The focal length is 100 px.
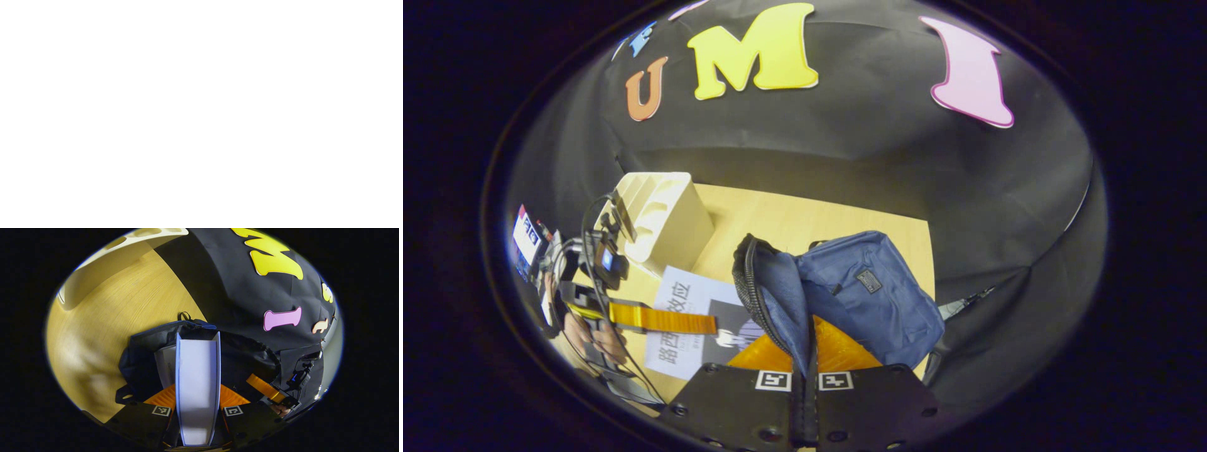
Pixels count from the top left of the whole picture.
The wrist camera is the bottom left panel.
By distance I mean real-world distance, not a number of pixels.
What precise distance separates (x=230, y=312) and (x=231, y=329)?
148 mm

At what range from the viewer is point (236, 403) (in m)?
0.078

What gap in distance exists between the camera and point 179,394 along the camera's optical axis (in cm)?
8.6

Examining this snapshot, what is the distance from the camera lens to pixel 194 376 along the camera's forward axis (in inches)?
3.67

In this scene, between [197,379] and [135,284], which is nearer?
[197,379]

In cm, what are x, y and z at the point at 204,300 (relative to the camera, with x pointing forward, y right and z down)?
(45.1, 2.4, -23.1)

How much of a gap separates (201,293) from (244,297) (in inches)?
7.78

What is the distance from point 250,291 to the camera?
32.9 centimetres

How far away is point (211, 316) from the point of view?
553 mm

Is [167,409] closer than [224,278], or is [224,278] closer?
[167,409]

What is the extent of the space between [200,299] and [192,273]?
16.8cm

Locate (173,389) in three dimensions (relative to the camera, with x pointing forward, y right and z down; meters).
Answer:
(0.110, -0.033, 0.070)

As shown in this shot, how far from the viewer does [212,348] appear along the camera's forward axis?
0.330 feet

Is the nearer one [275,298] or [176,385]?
[176,385]

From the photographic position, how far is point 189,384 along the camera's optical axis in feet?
0.296

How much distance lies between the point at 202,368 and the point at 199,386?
23 mm

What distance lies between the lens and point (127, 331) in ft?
0.639

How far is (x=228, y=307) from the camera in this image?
455 millimetres

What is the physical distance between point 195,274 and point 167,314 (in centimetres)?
21.9

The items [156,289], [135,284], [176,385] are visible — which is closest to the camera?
[176,385]

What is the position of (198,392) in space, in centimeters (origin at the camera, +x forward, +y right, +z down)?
(8.8, 0.0, 5.9)

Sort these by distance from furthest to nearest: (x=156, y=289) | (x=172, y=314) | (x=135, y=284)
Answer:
(x=172, y=314) > (x=156, y=289) > (x=135, y=284)

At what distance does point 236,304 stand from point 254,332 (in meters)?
0.261
